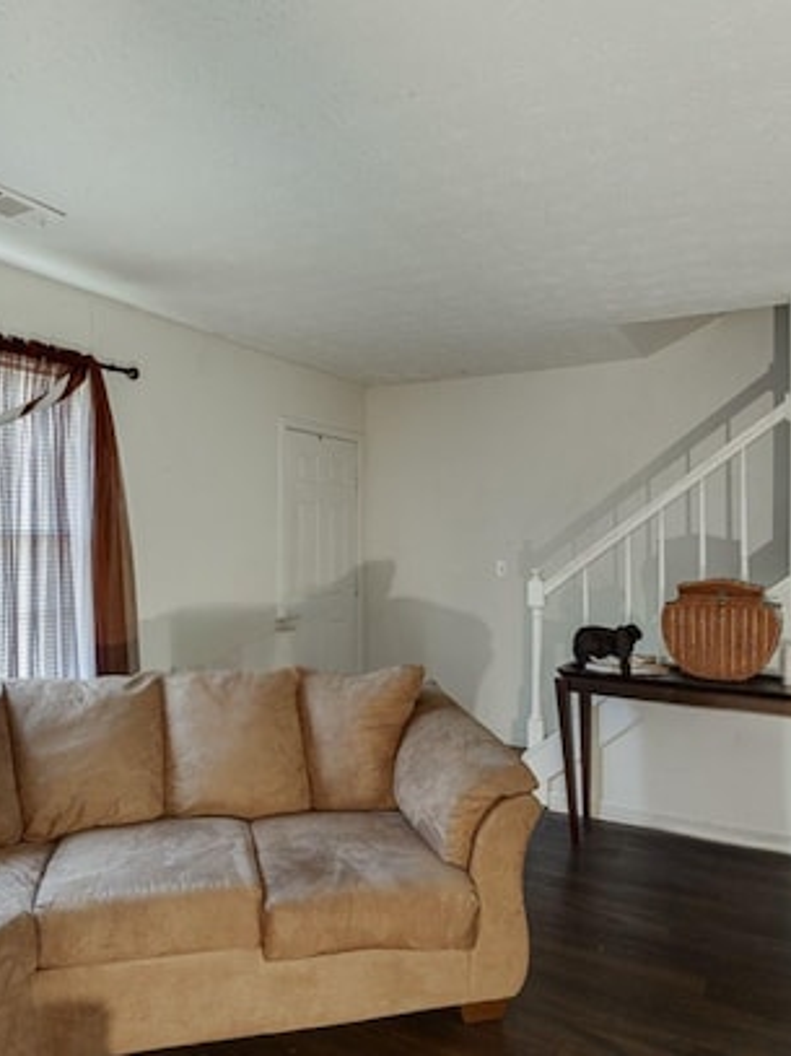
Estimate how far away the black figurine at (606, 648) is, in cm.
330.1
